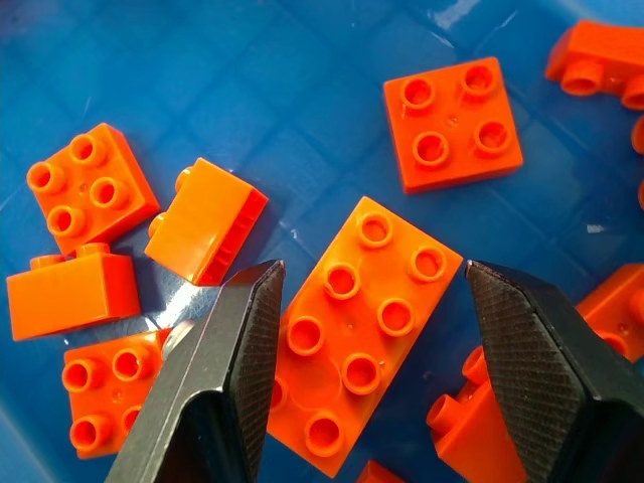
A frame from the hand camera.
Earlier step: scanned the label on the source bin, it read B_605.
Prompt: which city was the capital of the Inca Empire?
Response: Cusco

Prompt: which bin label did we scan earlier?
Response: The scanned bin label was B_605.

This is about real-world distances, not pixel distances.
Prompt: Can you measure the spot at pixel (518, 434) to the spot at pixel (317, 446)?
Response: Best guess: 4 cm.

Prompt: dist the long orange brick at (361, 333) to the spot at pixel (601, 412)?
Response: About 5 cm, straight-line.

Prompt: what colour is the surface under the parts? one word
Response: Blue

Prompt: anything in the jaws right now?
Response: Nothing clearly gripped, jaws open

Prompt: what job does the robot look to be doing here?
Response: It seems to be picking up toy building bricks.

